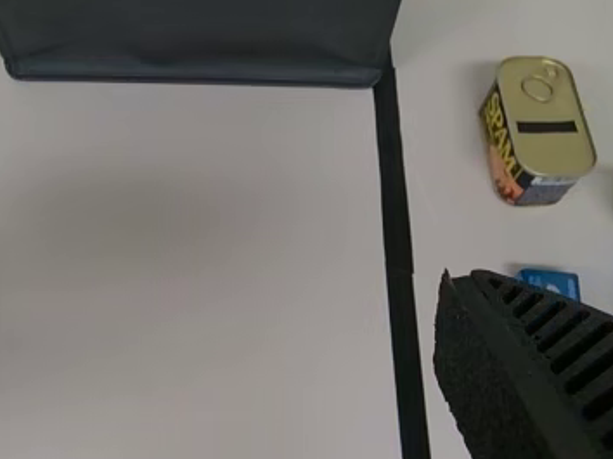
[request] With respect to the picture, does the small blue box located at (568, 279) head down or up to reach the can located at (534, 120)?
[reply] up
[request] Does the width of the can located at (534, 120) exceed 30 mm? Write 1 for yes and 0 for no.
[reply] 1
